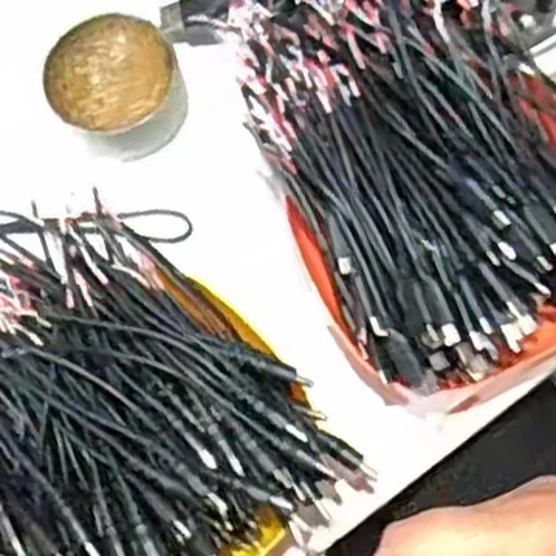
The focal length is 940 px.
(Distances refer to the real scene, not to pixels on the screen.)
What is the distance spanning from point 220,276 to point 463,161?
12.6 centimetres

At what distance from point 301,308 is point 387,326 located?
0.219ft

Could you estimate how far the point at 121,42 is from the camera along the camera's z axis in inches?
18.08

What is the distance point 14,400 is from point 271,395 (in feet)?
0.33

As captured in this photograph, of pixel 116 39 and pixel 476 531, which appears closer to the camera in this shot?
pixel 476 531

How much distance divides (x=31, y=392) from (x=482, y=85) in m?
0.23

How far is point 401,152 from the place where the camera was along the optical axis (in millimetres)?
389

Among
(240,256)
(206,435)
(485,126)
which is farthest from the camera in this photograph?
(240,256)

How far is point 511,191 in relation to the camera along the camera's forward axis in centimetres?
38.3

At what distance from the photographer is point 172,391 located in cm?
37.3

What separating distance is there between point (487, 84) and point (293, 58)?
8.5 centimetres

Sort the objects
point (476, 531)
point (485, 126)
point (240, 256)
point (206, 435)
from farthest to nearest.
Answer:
point (240, 256) → point (485, 126) → point (206, 435) → point (476, 531)

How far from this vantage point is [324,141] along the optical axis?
391 mm

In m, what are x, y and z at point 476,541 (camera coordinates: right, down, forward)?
(0.059, 0.079, 0.275)

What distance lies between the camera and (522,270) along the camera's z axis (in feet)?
1.21

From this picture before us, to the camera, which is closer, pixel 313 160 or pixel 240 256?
pixel 313 160

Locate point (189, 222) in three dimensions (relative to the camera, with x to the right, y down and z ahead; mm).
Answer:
(-41, -26, 453)

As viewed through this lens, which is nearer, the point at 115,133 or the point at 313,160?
the point at 313,160

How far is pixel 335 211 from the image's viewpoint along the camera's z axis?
39.1cm

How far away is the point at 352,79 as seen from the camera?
0.40 m

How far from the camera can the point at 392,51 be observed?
41.2cm

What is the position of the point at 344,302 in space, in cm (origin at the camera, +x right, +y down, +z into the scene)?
(2.9, 1.1, 40.5)

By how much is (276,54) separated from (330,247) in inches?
3.27
